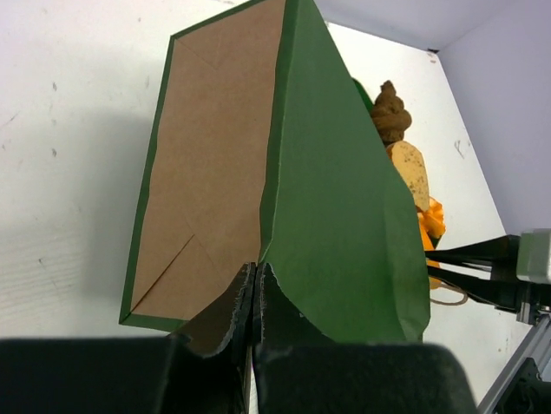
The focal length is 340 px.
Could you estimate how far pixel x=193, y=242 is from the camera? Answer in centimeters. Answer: 18.6 cm
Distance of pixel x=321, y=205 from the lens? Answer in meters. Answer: 0.205 m
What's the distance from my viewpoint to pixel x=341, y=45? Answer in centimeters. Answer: 60.1 cm
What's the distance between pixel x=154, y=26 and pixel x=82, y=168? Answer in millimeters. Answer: 191 mm
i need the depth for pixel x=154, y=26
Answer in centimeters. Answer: 37.7 cm
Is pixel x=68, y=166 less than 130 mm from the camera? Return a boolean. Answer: false
